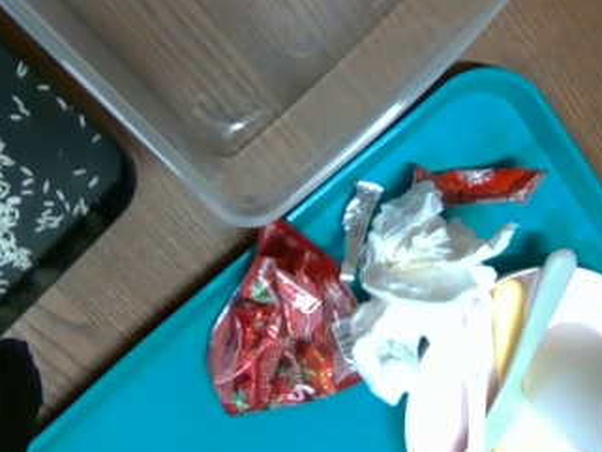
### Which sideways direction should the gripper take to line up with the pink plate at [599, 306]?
Right

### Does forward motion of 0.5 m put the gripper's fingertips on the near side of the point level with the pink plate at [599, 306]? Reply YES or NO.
NO

